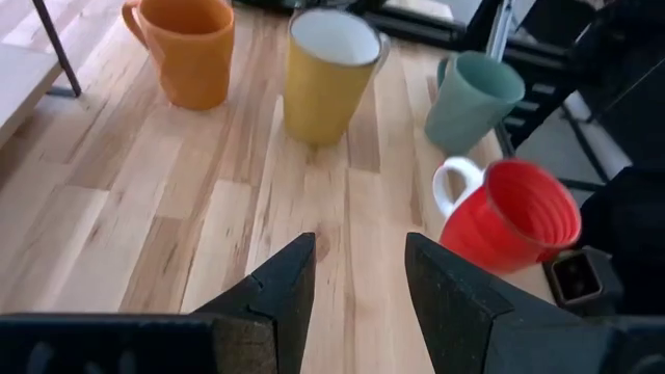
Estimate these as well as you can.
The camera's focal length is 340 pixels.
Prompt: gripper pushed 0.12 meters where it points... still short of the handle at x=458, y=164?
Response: yes

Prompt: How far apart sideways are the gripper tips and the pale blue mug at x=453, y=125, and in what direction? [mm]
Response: right: 134

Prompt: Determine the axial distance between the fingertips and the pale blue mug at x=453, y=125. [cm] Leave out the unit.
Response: 31.8

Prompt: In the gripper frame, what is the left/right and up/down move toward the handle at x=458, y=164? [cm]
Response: right: 10.2, down: 2.7

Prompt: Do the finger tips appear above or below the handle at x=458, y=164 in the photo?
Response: below

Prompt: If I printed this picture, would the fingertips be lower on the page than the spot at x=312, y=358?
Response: no

